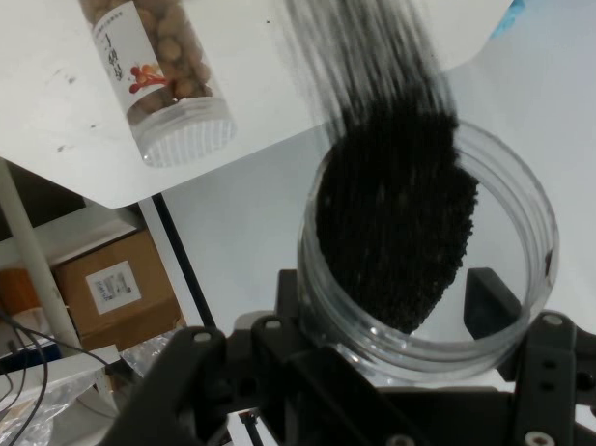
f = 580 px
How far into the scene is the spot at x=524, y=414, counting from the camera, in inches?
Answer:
Approximately 4.0in
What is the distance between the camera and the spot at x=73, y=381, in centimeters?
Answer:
Approximately 107.6cm
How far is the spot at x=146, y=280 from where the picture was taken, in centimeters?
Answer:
Approximately 135.9cm
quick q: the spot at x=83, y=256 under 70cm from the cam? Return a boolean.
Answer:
False
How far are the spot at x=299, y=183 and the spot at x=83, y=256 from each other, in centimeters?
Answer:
Approximately 56.1cm
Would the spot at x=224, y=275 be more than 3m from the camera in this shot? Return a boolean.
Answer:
False
